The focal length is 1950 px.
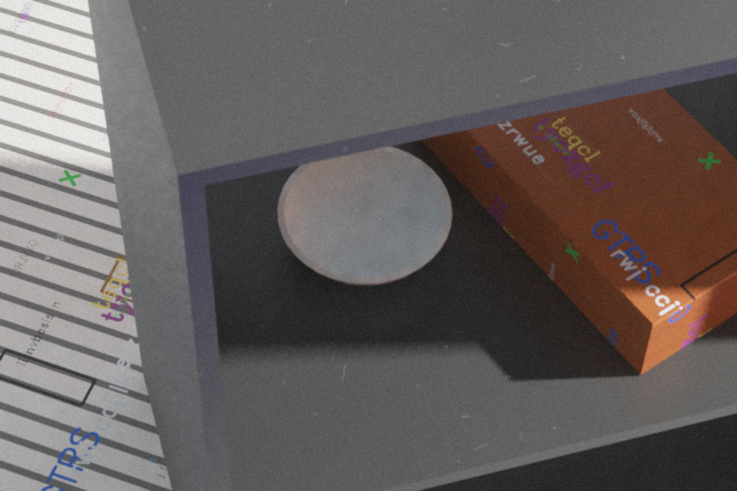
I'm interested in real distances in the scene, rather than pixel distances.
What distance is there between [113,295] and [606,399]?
0.409 meters

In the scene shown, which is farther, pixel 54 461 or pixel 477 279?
pixel 54 461

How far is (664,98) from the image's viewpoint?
87.4cm

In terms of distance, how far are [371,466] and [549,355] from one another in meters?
0.094

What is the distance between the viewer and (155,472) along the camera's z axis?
3.544 ft

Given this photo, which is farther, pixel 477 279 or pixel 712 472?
pixel 712 472

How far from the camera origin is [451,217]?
2.809 feet

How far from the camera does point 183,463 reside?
0.909m

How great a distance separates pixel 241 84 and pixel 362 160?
0.266 m

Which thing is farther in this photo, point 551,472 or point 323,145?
point 551,472

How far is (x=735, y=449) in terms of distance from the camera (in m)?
1.085

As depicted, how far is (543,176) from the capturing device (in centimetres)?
84.7

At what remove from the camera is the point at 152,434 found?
109.4cm

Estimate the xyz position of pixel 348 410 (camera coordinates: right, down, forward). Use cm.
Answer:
(-0.8, 7.0, 82.2)

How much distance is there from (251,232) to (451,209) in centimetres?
9.1

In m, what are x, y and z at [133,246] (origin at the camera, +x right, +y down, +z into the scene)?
(-0.111, 0.001, 0.921)

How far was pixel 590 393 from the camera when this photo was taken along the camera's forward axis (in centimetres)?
82.9

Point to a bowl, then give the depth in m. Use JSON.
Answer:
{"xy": [365, 215], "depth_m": 0.877}
